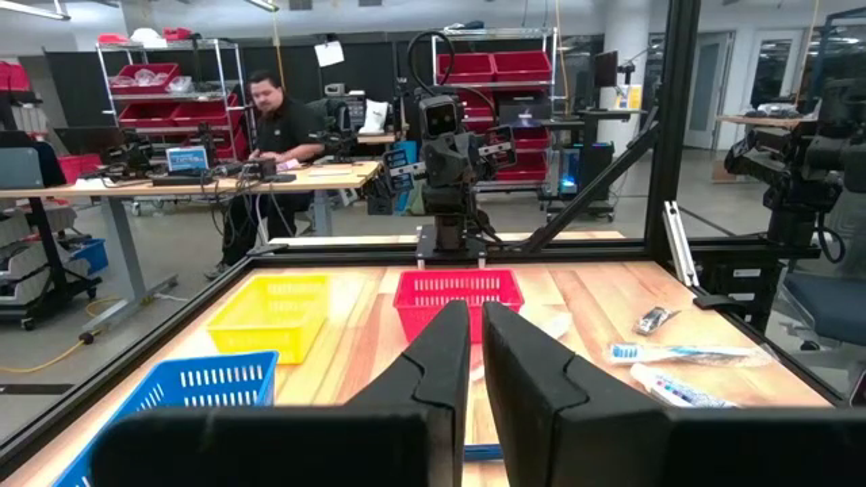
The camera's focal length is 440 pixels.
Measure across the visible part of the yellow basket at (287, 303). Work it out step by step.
True size ~ 13.3 cm
Edges: (211, 319), (325, 319)
Size in pixels = 325 - 211 = 114 px
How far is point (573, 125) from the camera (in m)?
3.56
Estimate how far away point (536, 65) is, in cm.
378.9
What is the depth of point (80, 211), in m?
3.15
